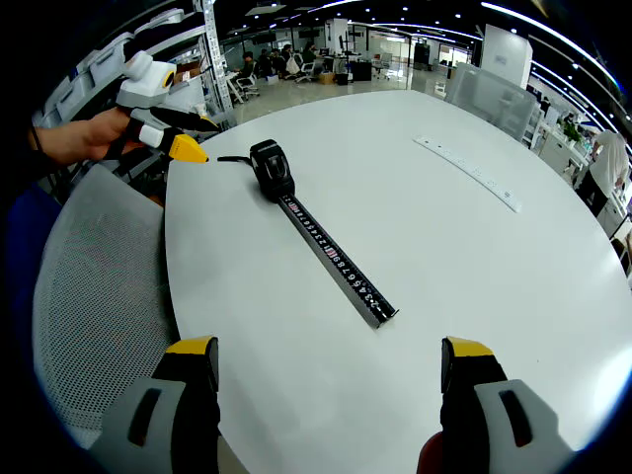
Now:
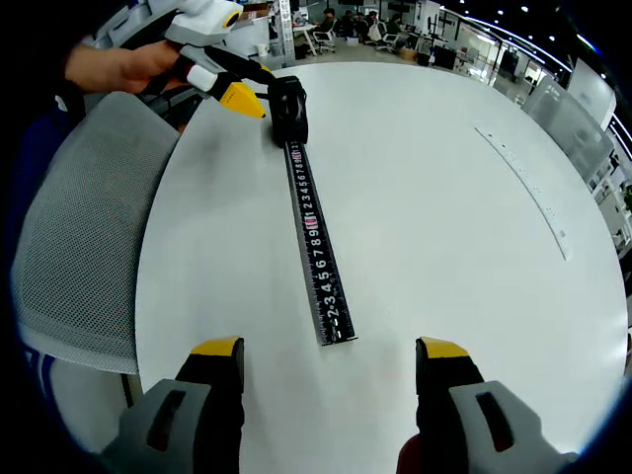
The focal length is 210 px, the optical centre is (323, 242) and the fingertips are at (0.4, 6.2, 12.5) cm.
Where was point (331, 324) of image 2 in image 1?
[377, 311]
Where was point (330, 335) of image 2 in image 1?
[380, 318]
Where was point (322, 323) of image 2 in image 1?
[371, 312]
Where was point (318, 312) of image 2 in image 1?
[365, 307]
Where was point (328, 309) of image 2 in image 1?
[370, 303]
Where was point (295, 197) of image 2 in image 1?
[311, 238]
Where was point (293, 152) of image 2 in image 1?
[289, 204]
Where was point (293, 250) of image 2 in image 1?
[324, 276]
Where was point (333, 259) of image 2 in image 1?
[358, 271]
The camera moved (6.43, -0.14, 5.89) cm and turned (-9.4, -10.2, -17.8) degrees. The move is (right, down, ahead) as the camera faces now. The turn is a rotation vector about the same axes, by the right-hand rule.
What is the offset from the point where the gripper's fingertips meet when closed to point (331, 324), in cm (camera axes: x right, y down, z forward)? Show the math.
Same point in image 1: (377, 311)
Lens distortion: small
With the camera's turn undone = (377, 311) rotated by (9.4, 10.2, 17.8) degrees = (396, 296)
Shift in x = 396 − 331 = 65 px
Pixels from centre = 396 − 323 = 73 px
Depth = (focal length × move right − pixels from centre × move ahead) / shift = (210 × 6.43 − 73 × 5.89) / 65 = (1350.3 − 429.97) / 65 = 920.33 / 65 = 14.2 cm
Right of the camera ≈ 0.6 cm
Down from the camera ≈ 5.8 cm
From the fingertips = (right, down, depth) − fingertips = (0.6, 5.8, 14.2) − (0.4, 6.2, 12.5) = (0.2, -0.4, 1.7) cm
Between the fingers? no
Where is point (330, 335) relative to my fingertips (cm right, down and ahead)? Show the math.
Same point in image 1: (380, 318)
Lens distortion: small
With the camera's turn undone = (380, 318) rotated by (9.4, 10.2, 17.8) degrees = (396, 304)
Shift in x = 396 − 330 = 66 px
Pixels from centre = 396 − 323 = 73 px
Depth = (focal length × move right − pixels from centre × move ahead) / shift = (210 × 6.43 − 73 × 5.89) / 66 = (1350.3 − 429.97) / 66 = 920.33 / 66 = 13.9 cm
Right of the camera ≈ 0.5 cm
Down from the camera ≈ 6.6 cm
From the fingertips = (right, down, depth) − fingertips = (0.5, 6.6, 13.9) − (0.4, 6.2, 12.5) = (0.1, 0.4, 1.4) cm
Between the fingers? maybe
